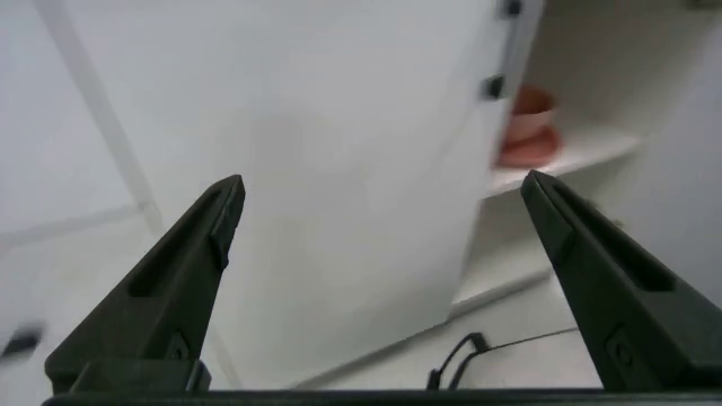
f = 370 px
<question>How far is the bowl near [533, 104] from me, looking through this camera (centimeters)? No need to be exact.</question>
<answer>It's 63 centimeters away.</answer>
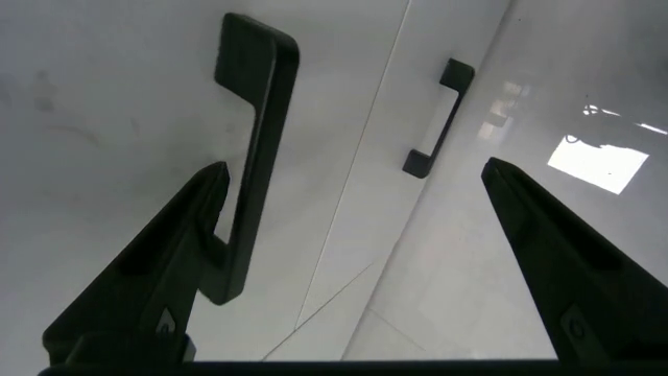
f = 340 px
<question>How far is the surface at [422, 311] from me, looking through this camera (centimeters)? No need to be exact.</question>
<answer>It's 57 centimeters away.</answer>
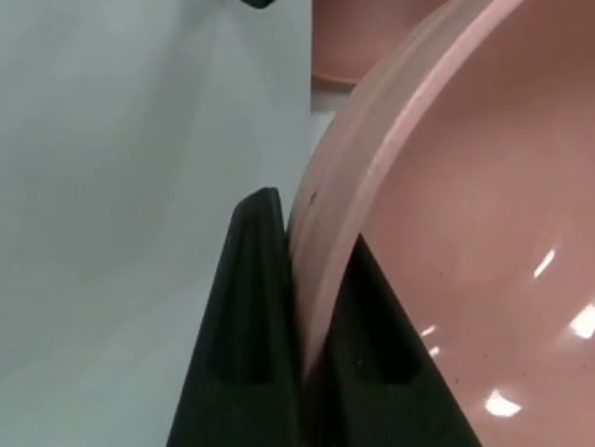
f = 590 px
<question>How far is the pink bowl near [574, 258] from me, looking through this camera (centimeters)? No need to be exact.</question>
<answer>It's 17 centimeters away.</answer>
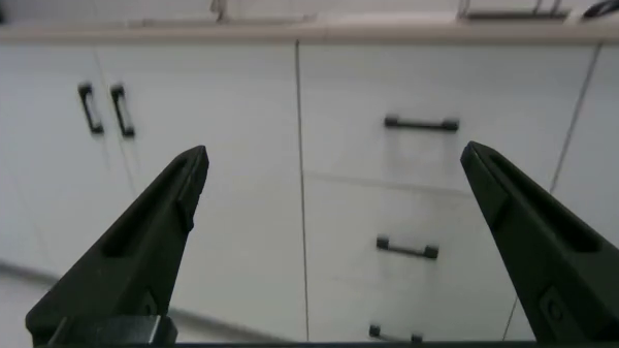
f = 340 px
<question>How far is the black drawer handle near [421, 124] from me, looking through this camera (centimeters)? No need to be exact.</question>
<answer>It's 48 centimeters away.</answer>
